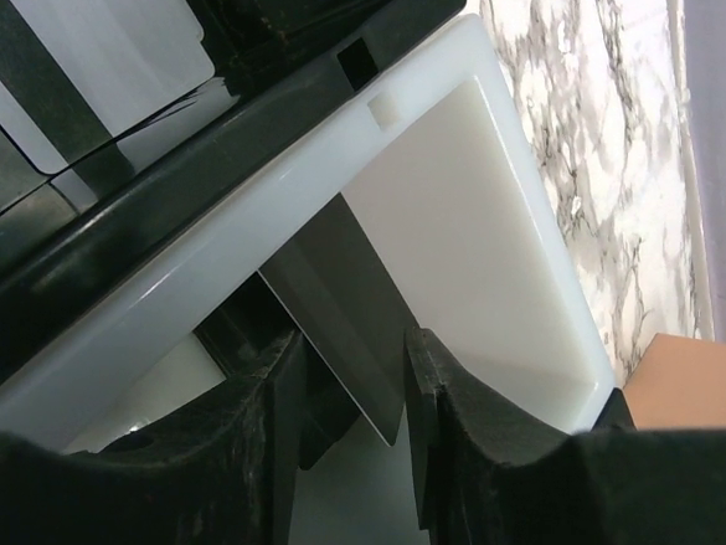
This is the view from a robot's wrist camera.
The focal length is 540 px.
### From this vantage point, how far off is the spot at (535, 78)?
The camera is 25.4 centimeters from the spot at (535, 78).

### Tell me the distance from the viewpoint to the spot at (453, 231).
Depth: 14.6 centimeters.

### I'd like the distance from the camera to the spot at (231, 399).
The depth is 9.3 centimeters.

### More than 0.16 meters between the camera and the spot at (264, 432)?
Nope

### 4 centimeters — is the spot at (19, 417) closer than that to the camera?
Nope

